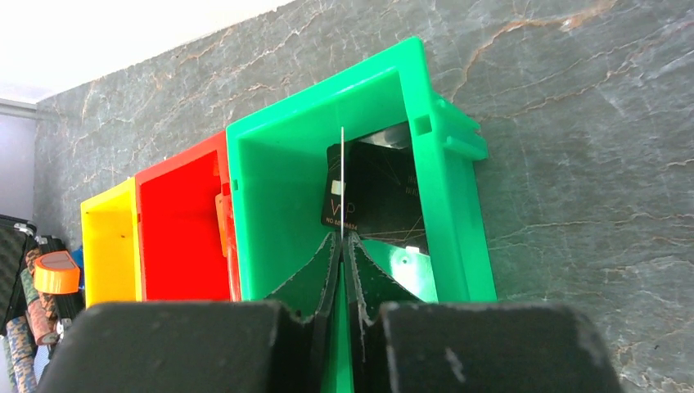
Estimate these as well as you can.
In this image, the depth of the spot at <665, 283> is roughly 14.9 cm.
The direct distance between the spot at <607, 346> and the spot at <226, 169> works out to 21.1 cm.
Seen from the camera, the spot at <25, 363> lies at a depth of 61.4 cm.
The actual distance between the spot at <217, 42> and the spot at <665, 283> is close to 38.0 cm.
